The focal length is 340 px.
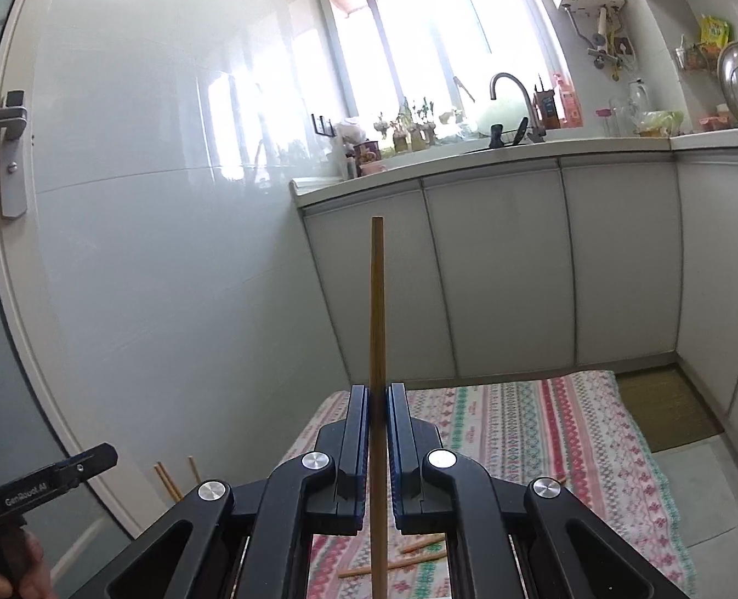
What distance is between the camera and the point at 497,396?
58.2 cm

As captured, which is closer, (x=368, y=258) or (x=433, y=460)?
(x=433, y=460)

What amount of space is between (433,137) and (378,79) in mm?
472

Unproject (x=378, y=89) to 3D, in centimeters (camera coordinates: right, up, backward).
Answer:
(4.1, 108.7, -149.9)

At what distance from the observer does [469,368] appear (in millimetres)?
1074

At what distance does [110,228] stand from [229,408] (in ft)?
1.525

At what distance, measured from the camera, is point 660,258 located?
73.9 centimetres

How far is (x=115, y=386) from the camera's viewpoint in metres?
0.447

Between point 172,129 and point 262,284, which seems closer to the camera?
point 172,129

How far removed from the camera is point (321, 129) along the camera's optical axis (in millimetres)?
1263

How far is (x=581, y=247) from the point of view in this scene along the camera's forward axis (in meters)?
0.829

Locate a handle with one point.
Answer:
[6, 149]

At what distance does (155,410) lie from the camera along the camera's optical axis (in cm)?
51.8

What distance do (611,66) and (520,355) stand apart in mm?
1374

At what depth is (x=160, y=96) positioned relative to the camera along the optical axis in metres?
0.552

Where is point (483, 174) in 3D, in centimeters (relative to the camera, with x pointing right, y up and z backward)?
(31.8, 35.4, -86.3)

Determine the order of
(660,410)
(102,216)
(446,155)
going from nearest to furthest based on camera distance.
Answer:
1. (102,216)
2. (660,410)
3. (446,155)

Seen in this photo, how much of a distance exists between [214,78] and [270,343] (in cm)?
75.6
